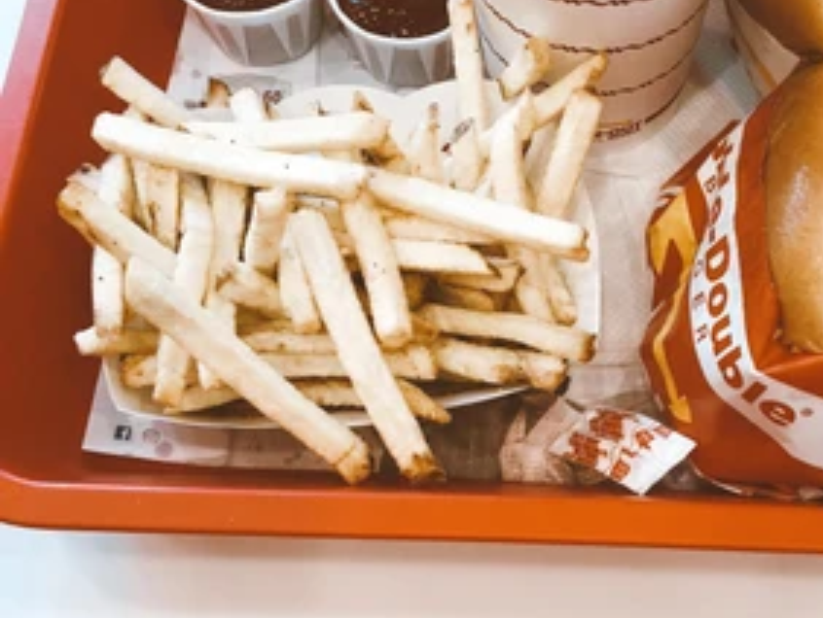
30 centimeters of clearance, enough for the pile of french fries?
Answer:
yes
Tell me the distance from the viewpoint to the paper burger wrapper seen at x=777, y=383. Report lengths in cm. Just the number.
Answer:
50.4
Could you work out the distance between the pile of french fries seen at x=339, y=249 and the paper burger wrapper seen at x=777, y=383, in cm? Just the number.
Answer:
13.7
